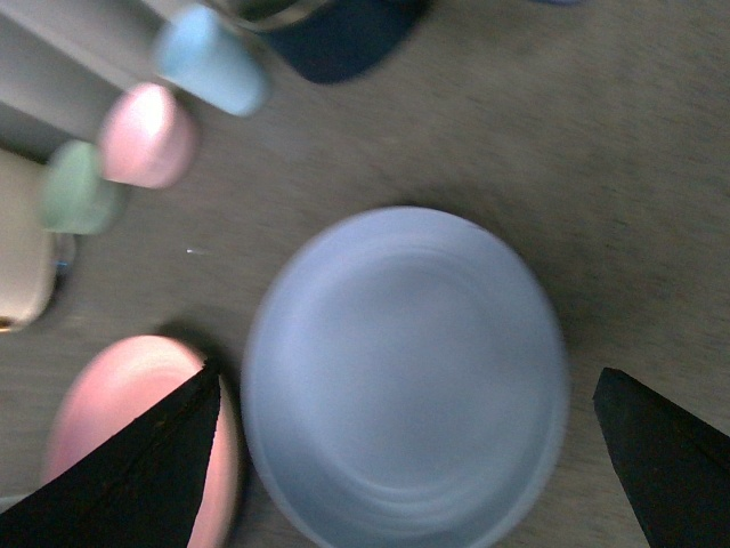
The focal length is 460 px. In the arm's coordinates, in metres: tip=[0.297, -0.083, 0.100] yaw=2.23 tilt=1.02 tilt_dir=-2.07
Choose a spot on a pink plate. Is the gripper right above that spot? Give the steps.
Pink plate: pixel (138, 370)
Spot straight below the gripper: (559, 426)
Gap right in the image ≈ -0.360 m
Gap up in the image ≈ 0.056 m
Image right, in the arm's axes = (cos(yaw), sin(yaw)) = (cos(2.23), sin(2.23)) = (-0.612, 0.790)
Image up, in the arm's axes = (-sin(yaw), cos(yaw)) = (-0.790, -0.612)
Move = gap right × image right + gap up × image up = -0.360 × (-0.612, 0.790) + 0.056 × (-0.790, -0.612) = (0.176, -0.319) m
New position = tip + move = (0.297, -0.083) + (0.176, -0.319) = (0.473, -0.402) m
Length of the move = √(0.176² + (-0.319)²) = 0.364 m
Lined up (within 0.02 m)? 0.364 ≥ 0.02, so no
